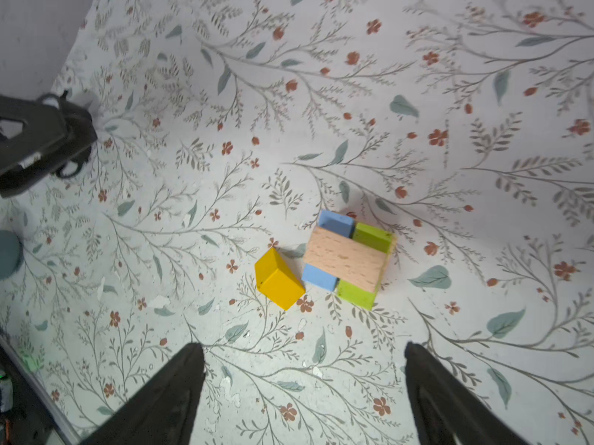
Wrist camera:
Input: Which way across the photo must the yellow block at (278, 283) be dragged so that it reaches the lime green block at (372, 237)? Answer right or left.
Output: right
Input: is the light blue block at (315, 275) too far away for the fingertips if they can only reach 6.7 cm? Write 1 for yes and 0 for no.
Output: 1
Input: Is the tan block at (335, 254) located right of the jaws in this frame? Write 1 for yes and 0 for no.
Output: 1
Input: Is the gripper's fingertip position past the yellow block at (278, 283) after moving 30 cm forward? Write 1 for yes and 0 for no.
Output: 1
